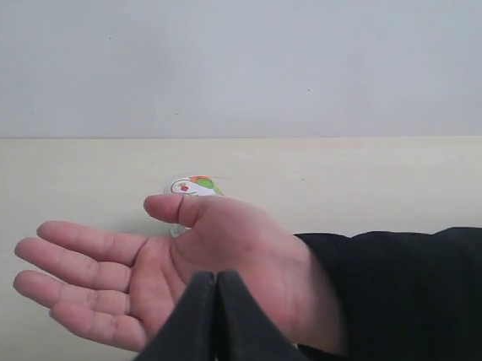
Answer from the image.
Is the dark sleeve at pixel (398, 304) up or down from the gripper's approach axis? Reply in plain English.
For pointing at the dark sleeve at pixel (398, 304), the required vertical shift in the tool frame is down.
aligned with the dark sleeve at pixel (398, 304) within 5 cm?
no
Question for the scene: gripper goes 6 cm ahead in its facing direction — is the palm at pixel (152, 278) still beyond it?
yes
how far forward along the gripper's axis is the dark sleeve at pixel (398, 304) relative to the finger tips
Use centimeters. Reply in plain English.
The axial distance from the jaws to the dark sleeve at pixel (398, 304) is 7.0 cm.
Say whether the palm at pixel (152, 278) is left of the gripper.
yes
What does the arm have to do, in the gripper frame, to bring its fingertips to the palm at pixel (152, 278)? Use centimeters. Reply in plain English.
The TCP reaches the palm at pixel (152, 278) after a tool-frame translation of 3.3 cm to the left, 5.4 cm down and 9.6 cm forward.
